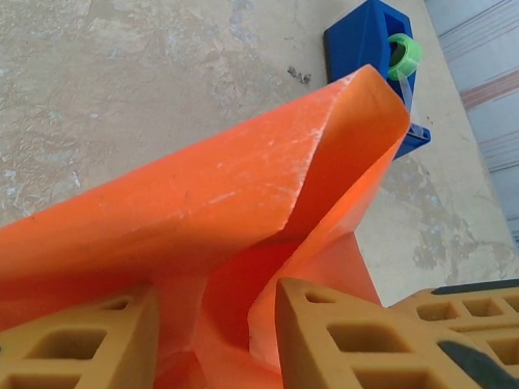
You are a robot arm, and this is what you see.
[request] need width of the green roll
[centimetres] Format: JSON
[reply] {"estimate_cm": 2.9}
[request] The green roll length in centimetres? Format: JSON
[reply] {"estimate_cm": 4.1}
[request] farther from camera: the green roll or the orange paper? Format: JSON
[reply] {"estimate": "green roll"}
